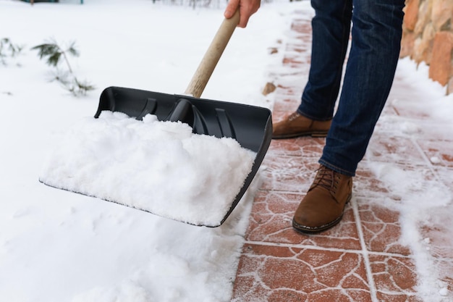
Before the grasp: does the snow shovel seen at (200, 112) fit within a 0.19 m grip aperture? Yes or no?
=> No
Could you tell me the width of the brown leather boot seen at (323, 201), in meters? Number only.
=> 0.12
how wide would u say the wooden shovel handle seen at (212, 56) is
(in meters) Number only.
=> 0.04
